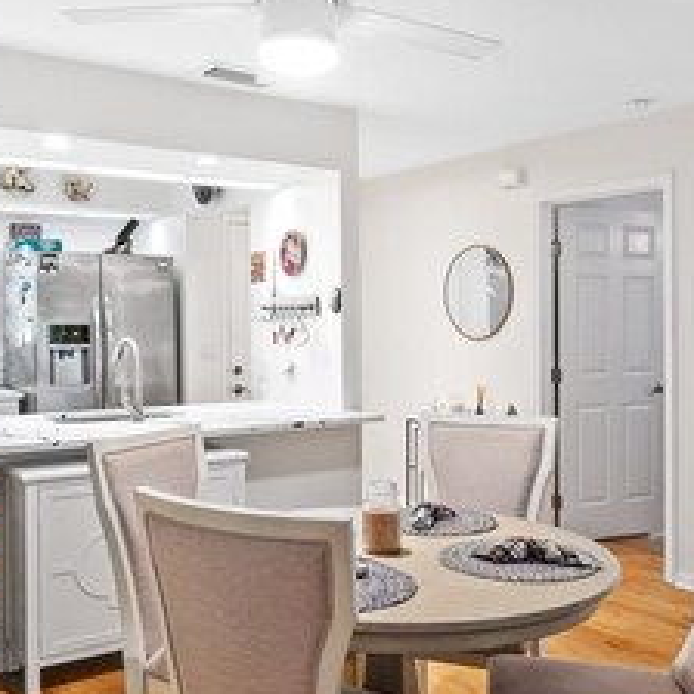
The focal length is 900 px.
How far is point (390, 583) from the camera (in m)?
1.967
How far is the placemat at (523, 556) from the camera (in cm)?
210.7
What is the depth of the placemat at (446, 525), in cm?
255.7
